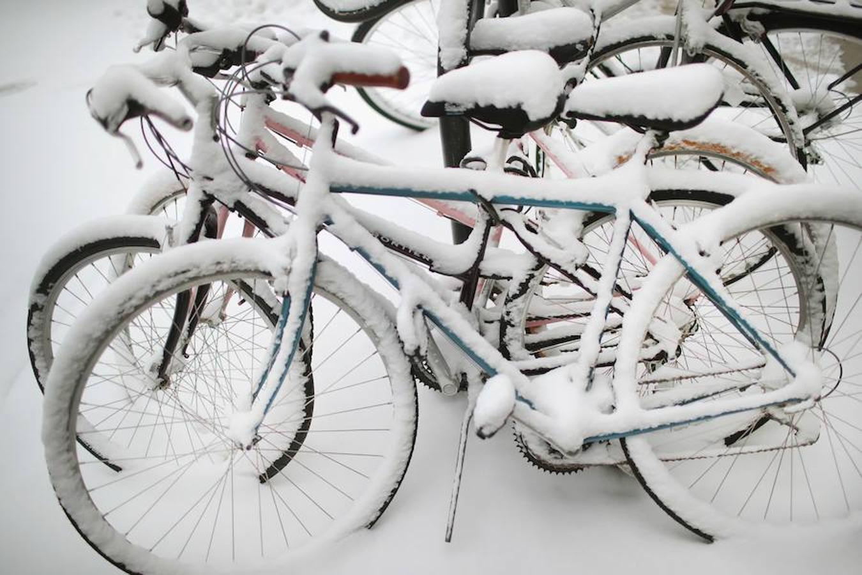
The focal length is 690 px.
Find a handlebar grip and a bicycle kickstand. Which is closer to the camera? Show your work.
Handlebar grip: at (374, 79), depth ≈ 87.7 cm
Bicycle kickstand: at (461, 452), depth ≈ 123.8 cm
Depths: 87.7 < 123.8
Answer: handlebar grip
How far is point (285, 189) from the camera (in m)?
1.10
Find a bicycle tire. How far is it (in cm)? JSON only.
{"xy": [714, 52], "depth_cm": 151.3}
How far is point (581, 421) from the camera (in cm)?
113.7
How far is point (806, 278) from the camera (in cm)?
122.9
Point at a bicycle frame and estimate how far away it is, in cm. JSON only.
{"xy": [460, 328], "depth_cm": 113.6}
